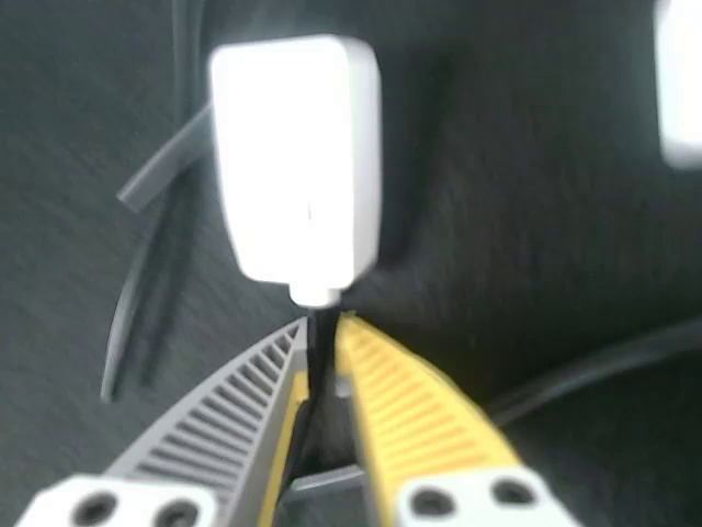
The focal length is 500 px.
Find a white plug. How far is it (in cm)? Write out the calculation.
Position in the image: (296, 101)
Endpoints: (292, 38), (311, 307)
Apparent span = sqrt((311 - 292)**2 + (307 - 38)**2) = 270 px
Actual span ~ 5.0 cm
Depth = focal length * actual span / apparent span = 500 * 5.0 / 270 = 9.3 cm
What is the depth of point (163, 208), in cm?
12.7
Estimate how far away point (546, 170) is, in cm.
9.4
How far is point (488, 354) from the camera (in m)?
0.101
